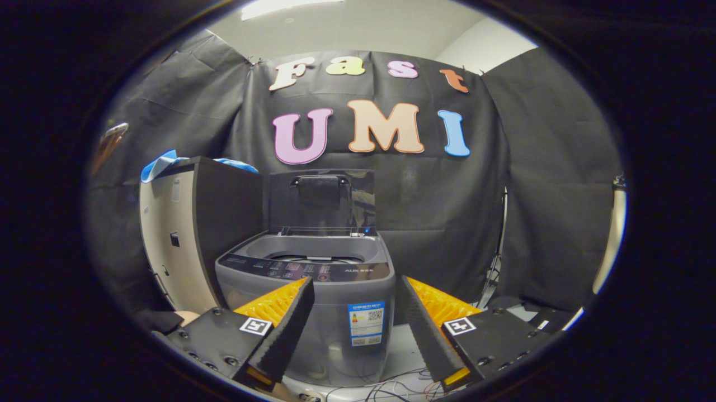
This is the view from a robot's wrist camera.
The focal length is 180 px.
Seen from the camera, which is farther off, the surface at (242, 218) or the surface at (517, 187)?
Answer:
the surface at (517, 187)
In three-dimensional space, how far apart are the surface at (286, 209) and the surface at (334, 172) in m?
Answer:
~0.200 m
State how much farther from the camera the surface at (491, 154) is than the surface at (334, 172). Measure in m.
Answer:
~0.232 m
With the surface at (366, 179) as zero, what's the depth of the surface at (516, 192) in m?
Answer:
~0.224 m
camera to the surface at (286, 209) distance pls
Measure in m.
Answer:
~0.541 m
